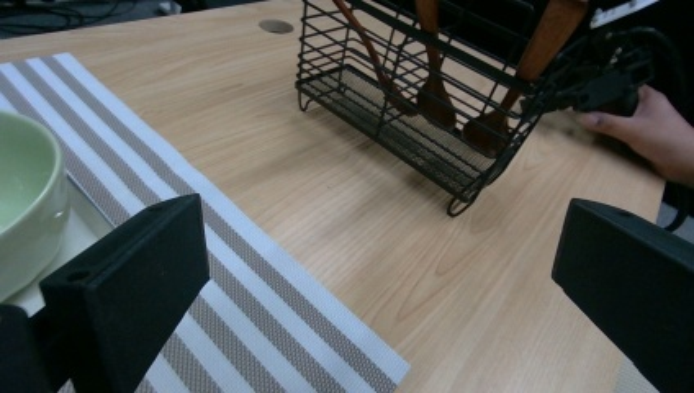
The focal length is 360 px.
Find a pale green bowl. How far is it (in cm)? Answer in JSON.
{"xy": [35, 203], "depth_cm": 16.1}
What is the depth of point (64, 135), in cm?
29.0
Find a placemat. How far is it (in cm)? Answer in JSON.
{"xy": [269, 336], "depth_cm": 20.6}
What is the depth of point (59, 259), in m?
0.212
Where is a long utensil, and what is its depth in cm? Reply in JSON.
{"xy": [557, 30], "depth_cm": 16.8}
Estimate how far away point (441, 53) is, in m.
0.247
